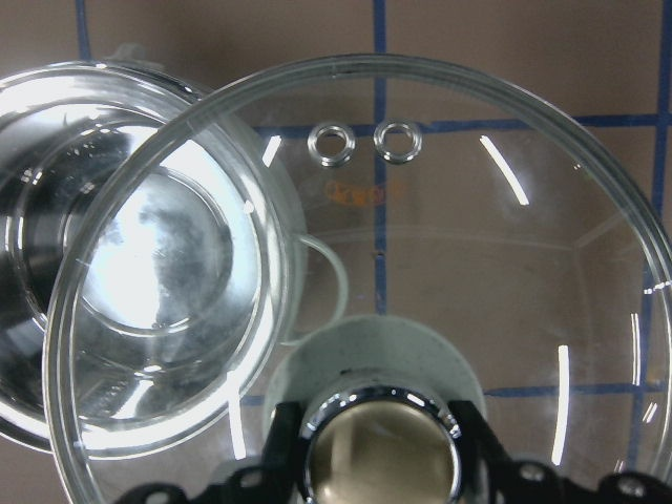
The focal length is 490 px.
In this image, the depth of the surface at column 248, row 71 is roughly 39.8 cm.
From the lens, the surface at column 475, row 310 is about 42.8 cm away.
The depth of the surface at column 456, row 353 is 15.1 cm.
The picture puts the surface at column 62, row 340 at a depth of 18.8 cm.
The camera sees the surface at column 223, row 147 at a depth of 25.3 cm.
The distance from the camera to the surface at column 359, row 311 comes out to 42.7 cm.
